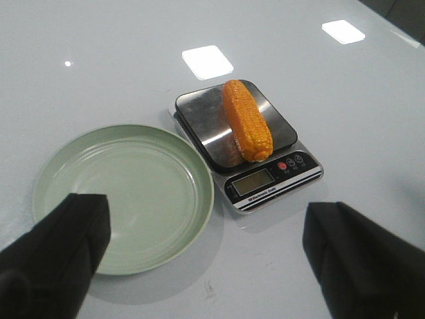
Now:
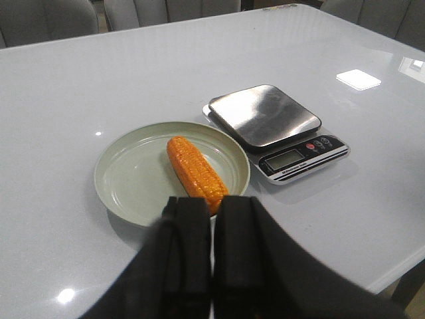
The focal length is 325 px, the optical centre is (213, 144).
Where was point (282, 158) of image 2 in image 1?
[250, 180]
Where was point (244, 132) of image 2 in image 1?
[212, 146]
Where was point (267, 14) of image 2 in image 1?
out of view
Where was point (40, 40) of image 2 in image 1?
out of view
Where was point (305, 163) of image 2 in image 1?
[274, 187]
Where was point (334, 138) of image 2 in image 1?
[308, 156]
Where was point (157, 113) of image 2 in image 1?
[115, 105]
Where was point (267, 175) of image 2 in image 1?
[232, 203]
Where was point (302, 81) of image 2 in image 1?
[283, 70]
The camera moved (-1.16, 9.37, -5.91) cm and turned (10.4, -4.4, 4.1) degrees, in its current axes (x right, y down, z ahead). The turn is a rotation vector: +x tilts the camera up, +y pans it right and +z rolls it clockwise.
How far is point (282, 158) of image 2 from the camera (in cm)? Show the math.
In image 1: (250, 180)
Lens distortion: small
Corrected for the turn = (250, 180) rotated by (-10.4, 4.4, -4.1) degrees = (282, 239)
Disparity in y = 239 - 158 = 81 px
Pixels from centre = 239 - 144 = 95 px
Depth = (focal length · move down - pixels from centre · move ahead) / disparity = (325 · 9.37 - 95 · (-5.91)) / 81 = (3045.25 - (-561.45)) / 81 = 3606.7 / 81 = 44.5 cm
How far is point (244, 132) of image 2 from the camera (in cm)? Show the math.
In image 1: (212, 146)
Lens distortion: small
Corrected for the turn = (212, 146) rotated by (-10.4, 4.4, -4.1) degrees = (240, 205)
Disparity in y = 205 - 132 = 73 px
Pixels from centre = 205 - 144 = 61 px
Depth = (focal length · move down - pixels from centre · move ahead) / disparity = (325 · 9.37 - 61 · (-5.91)) / 73 = (3045.25 - (-360.51)) / 73 = 3405.76 / 73 = 46.7 cm
